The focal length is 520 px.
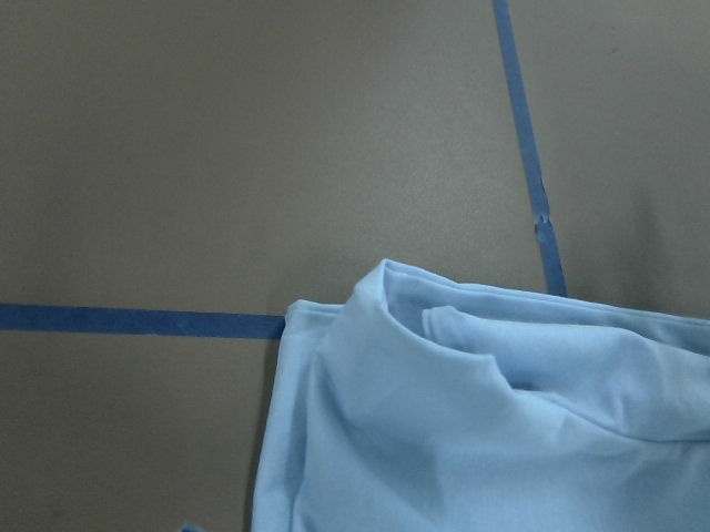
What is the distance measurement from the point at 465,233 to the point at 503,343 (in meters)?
0.06

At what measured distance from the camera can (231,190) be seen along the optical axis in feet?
0.75

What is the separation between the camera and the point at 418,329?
0.21 m

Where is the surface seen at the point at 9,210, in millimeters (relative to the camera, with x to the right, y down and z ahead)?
(-139, -24, 206)

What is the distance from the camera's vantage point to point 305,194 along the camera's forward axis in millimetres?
235

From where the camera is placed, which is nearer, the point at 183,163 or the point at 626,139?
the point at 183,163

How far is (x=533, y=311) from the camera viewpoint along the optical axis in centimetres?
22.6

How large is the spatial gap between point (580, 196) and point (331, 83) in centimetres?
14.0

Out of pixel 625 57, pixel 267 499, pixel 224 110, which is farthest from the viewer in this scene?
pixel 625 57

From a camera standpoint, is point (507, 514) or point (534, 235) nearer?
point (507, 514)

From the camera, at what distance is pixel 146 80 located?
0.798ft

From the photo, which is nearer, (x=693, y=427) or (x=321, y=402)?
(x=321, y=402)

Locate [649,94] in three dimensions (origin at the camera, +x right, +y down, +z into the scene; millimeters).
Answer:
(176, -104, 307)

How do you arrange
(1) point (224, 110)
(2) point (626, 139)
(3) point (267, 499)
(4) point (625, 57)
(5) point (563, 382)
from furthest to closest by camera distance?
1. (4) point (625, 57)
2. (2) point (626, 139)
3. (1) point (224, 110)
4. (5) point (563, 382)
5. (3) point (267, 499)

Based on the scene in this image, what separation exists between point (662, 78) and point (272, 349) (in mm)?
290

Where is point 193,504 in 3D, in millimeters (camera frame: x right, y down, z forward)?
(-56, 82, 179)

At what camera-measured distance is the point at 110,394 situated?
0.615 feet

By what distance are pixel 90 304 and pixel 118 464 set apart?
0.200ft

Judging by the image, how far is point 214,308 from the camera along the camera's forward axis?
0.21 meters

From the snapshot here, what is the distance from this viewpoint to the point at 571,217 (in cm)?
25.8

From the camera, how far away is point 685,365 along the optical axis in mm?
227

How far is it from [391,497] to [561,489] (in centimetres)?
7.0

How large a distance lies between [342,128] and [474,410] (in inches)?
5.73
